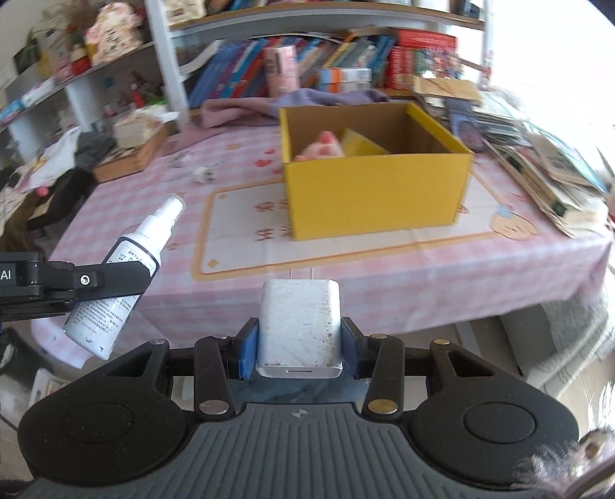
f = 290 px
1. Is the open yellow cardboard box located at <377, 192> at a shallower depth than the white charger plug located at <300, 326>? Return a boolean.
false
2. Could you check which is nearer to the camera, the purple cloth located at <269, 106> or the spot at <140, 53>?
The closer one is the purple cloth located at <269, 106>.
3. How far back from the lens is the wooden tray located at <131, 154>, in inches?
Close to 22.7in.
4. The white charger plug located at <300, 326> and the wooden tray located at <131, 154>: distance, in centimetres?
My estimate is 66.6cm.
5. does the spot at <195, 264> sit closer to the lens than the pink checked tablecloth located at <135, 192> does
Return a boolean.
true
